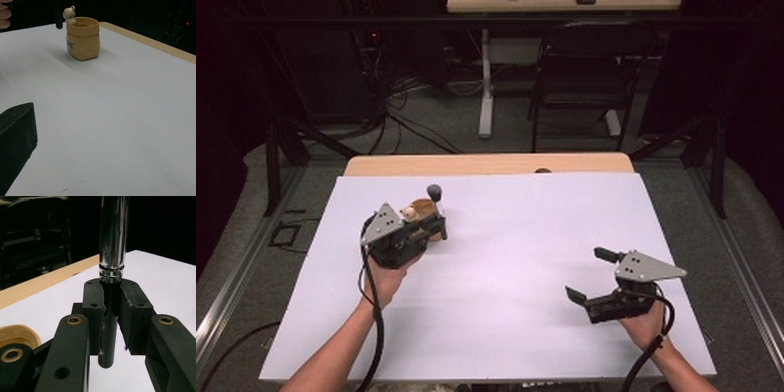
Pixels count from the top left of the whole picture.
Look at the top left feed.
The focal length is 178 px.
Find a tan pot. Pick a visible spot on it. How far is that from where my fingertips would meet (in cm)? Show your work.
Where the fingertips would meet: at (120, 108), depth ≈ 11.2 cm
Tan pot: at (82, 38), depth ≈ 37.6 cm
Forward = object depth - fingertip depth = 37.6 - 11.2 = 26.4 cm
Right of the fingertips ≈ -5.9 cm
Down from the fingertips ≈ -13.1 cm
Straight-line distance = sqrt(forward^2 + right^2 + down^2) = sqrt(26.4^2 + (-5.9)^2 + (-13.1)^2) = 30.1 cm
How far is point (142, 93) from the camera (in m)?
0.315
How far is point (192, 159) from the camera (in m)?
0.212
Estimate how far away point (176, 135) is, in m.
0.241
